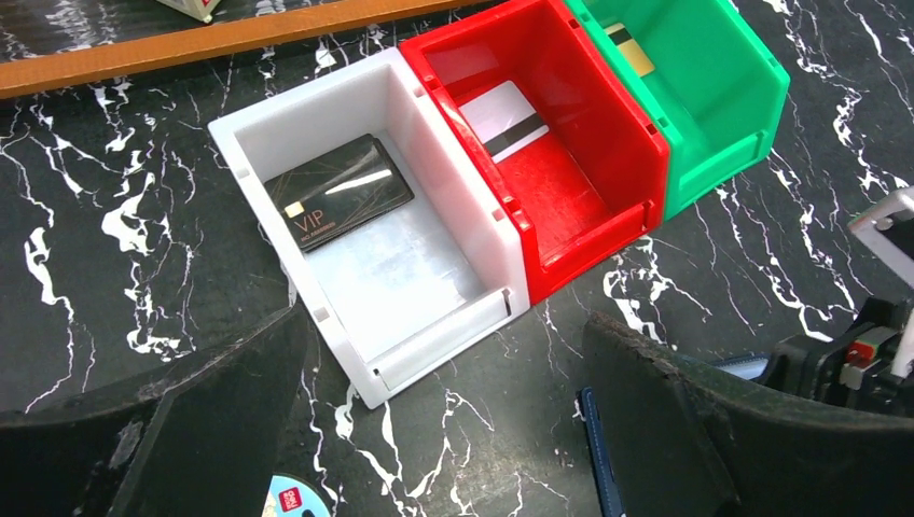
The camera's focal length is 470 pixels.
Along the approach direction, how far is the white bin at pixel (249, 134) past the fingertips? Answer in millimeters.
141 mm
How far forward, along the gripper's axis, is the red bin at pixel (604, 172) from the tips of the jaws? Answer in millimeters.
194 mm
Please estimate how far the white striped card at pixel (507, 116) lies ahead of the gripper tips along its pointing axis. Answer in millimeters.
243 mm
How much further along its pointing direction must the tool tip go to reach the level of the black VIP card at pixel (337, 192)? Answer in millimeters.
165 mm
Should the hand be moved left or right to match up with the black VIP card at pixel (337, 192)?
left
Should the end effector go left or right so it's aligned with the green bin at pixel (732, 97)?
right
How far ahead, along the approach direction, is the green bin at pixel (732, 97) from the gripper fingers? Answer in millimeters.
248 mm
